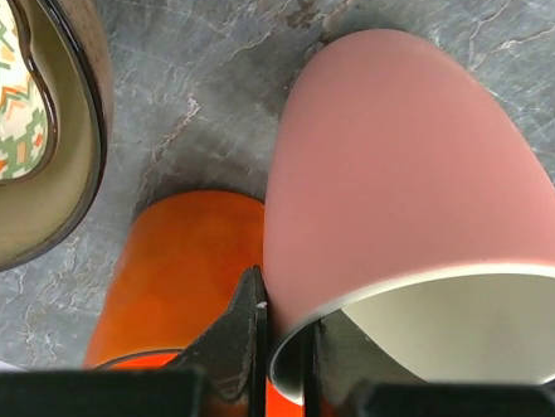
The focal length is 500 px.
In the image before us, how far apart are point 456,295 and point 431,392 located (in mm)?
135

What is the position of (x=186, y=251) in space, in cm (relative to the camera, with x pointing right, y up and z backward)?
(-3.4, -1.6, -18.8)

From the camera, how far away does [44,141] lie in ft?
0.484

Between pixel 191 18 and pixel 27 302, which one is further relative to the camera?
pixel 27 302

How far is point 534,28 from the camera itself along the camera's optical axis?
0.175m

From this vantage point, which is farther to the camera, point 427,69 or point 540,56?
point 540,56

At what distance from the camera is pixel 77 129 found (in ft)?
0.434

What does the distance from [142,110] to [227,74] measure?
3.7cm

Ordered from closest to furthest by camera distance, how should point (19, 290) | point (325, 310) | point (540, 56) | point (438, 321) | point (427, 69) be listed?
point (325, 310)
point (427, 69)
point (438, 321)
point (540, 56)
point (19, 290)

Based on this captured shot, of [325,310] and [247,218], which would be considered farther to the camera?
[247,218]

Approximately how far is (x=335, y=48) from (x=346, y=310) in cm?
8.6

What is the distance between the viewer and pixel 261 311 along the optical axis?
10.5cm

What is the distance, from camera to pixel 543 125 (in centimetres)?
20.3

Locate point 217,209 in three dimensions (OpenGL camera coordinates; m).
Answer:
(-0.025, -0.001, -0.207)

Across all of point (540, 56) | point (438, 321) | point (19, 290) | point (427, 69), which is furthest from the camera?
point (19, 290)

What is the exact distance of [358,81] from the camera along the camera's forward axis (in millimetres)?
138

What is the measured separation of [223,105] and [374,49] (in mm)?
67

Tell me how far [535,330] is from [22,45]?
0.511 feet

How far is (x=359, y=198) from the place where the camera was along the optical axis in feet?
0.348

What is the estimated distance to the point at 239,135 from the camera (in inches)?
8.01

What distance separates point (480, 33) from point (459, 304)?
3.83 inches

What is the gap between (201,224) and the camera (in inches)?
7.86

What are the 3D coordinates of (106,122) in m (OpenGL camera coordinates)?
(-0.043, 0.021, -0.126)
